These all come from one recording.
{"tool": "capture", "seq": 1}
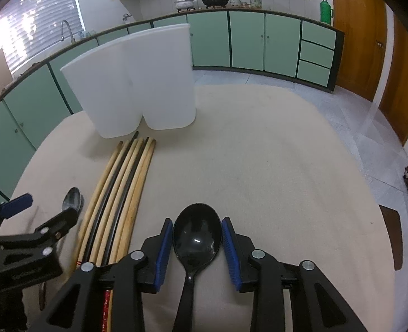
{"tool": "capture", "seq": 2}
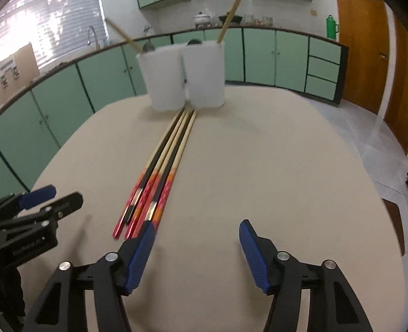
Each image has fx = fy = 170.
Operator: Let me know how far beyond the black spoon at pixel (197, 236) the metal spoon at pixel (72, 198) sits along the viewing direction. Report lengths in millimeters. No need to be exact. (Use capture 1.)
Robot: 31
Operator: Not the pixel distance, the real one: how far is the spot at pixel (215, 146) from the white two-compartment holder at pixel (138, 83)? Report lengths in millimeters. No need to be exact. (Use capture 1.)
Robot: 106
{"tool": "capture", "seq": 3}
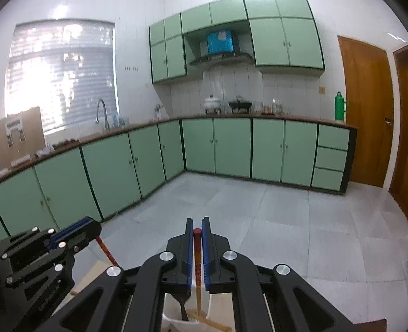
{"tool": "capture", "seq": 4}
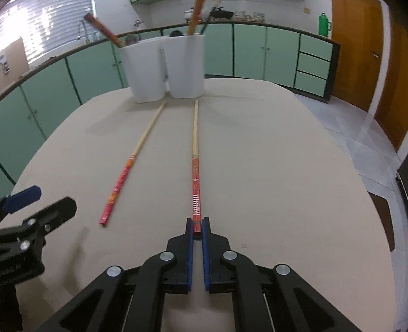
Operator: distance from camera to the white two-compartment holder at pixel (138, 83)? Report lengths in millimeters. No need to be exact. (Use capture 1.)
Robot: 154
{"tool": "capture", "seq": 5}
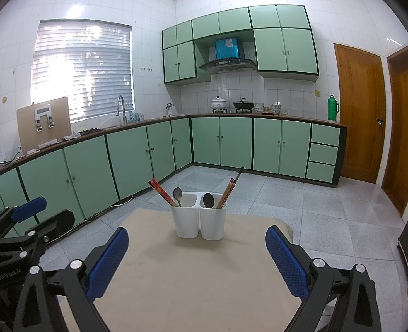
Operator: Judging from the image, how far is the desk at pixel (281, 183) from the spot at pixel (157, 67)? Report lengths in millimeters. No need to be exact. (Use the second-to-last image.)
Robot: 264
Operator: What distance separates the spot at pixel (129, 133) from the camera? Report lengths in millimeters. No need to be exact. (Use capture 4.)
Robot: 229
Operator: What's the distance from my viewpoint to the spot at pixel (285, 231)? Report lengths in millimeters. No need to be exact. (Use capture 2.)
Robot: 126
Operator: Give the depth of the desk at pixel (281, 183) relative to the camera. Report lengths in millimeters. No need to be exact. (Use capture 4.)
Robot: 153
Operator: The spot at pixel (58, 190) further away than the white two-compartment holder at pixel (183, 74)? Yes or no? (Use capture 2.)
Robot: No.
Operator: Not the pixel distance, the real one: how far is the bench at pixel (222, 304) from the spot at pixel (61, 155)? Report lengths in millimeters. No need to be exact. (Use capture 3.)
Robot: 1330
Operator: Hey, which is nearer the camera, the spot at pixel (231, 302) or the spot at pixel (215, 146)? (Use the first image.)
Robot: spot at pixel (231, 302)
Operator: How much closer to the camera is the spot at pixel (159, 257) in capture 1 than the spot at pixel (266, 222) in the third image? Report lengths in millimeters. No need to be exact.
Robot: 1198
